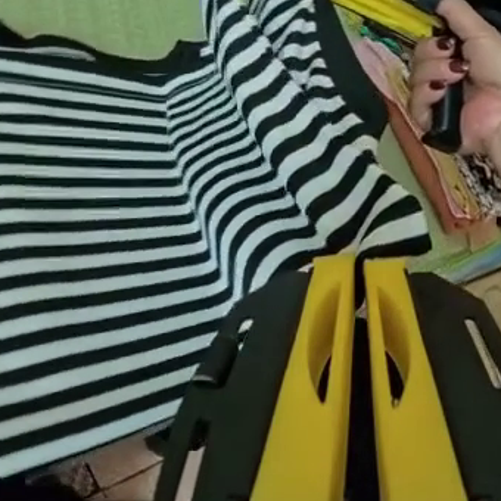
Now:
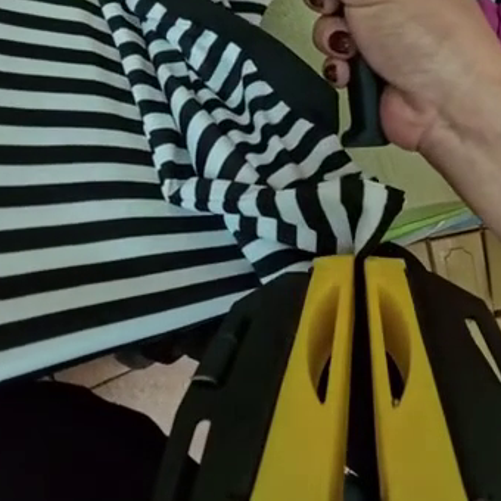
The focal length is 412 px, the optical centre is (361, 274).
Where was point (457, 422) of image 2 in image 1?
on the gripper
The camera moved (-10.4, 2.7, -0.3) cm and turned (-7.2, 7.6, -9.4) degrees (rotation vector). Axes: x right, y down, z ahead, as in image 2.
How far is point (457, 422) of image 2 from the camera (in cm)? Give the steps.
Match in image 1: it moves with the camera, so can't triangulate
Depth ~ 7.6 cm
